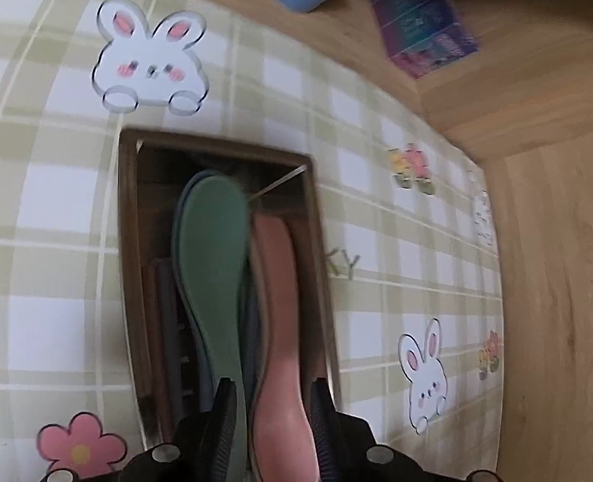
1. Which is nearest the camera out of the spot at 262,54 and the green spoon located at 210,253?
The green spoon located at 210,253, by the look of it.
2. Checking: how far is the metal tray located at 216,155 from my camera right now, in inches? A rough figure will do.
Close to 6 in.
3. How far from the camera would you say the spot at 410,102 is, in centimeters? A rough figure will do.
It's roughly 42 cm from the lens.
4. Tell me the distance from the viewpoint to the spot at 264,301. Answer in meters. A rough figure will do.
That's 0.16 m.
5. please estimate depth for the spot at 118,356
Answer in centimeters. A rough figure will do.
The depth is 14 cm.
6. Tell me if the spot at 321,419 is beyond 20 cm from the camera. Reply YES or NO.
NO
